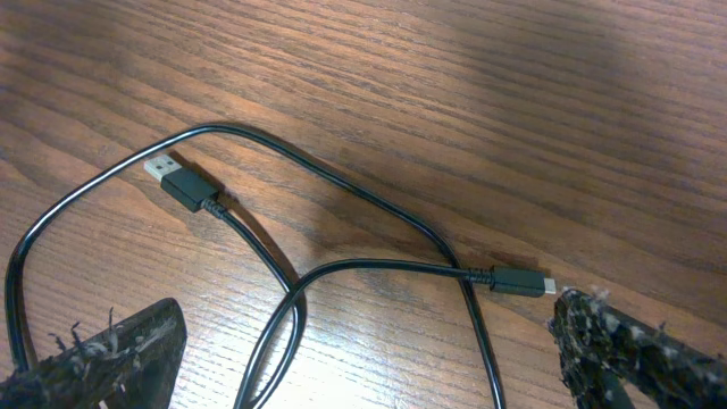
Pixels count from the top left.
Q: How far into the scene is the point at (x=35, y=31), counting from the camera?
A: Roughly 19.2 cm.
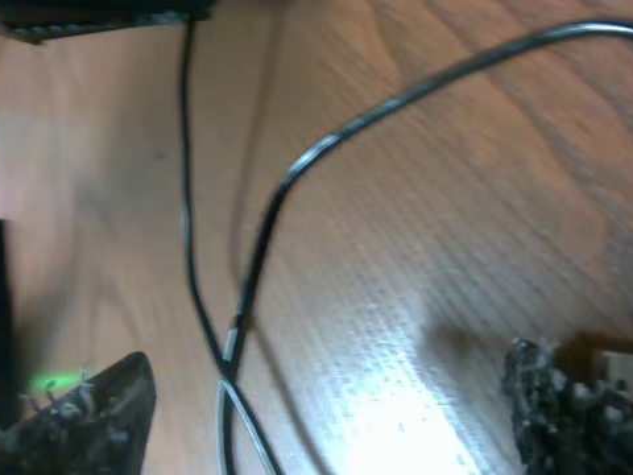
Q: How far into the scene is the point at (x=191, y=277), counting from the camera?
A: Roughly 20.6 cm.
